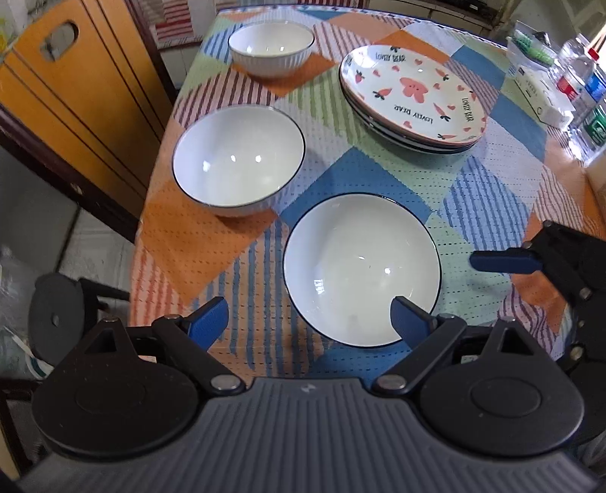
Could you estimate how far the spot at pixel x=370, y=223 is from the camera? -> The spot at pixel x=370, y=223 has a depth from the camera of 22.9 cm.
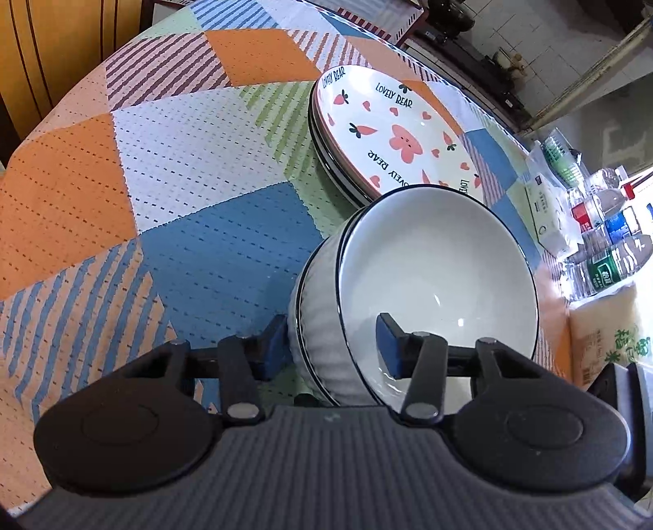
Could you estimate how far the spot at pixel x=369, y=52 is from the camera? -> The spot at pixel x=369, y=52 has a depth from the camera of 42.2 cm.
